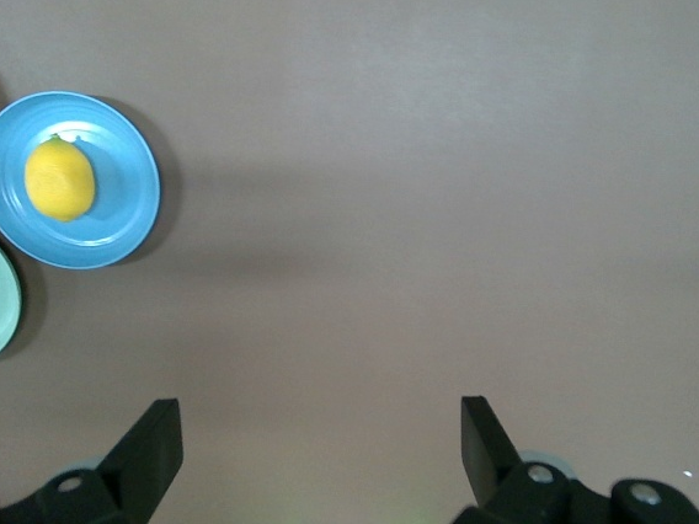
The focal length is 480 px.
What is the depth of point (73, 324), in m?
0.590
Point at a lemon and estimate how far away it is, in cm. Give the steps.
Pixel: (59, 174)
Edge pixels: (38, 147), (81, 214)
Size in the image = √((81 − 38)² + (214 − 147)²) = 80 px
True size ≈ 7.9 cm
Distance = focal length × true size ÷ size in the image = 480 × 7.9 ÷ 80 = 47.4 cm
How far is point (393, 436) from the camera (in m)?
0.632
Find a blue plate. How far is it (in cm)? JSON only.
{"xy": [100, 238], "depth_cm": 55.6}
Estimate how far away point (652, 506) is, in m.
0.091
